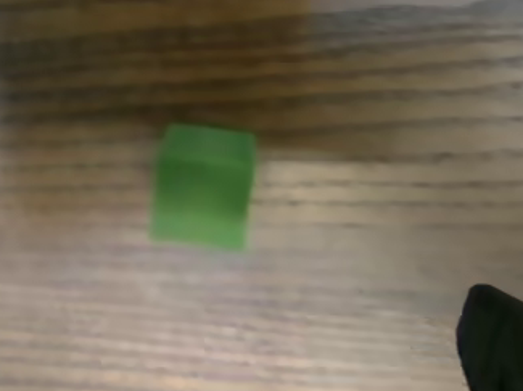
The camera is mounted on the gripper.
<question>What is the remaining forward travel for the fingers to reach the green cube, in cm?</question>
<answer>4.5 cm</answer>
